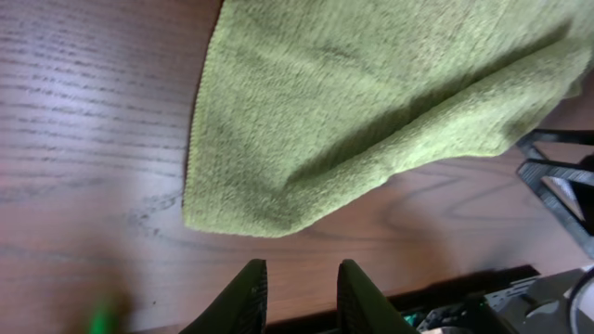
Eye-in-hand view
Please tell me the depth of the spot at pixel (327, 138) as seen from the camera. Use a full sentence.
From the lens, the spot at pixel (327, 138) is about 21.0 cm away.
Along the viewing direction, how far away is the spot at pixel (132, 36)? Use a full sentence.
The range from the camera to the spot at pixel (132, 36) is 13.3 cm.
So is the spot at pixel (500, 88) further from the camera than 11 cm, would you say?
Yes
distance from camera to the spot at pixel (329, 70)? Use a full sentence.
Measured from the camera, the spot at pixel (329, 70) is 17.9 cm away.
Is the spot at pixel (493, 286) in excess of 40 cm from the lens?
Yes
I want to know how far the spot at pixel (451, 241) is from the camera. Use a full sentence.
Looking through the camera, the spot at pixel (451, 241) is about 38.3 cm away.
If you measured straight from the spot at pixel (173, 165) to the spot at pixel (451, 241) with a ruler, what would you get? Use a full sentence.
The spot at pixel (173, 165) and the spot at pixel (451, 241) are 35.1 cm apart.
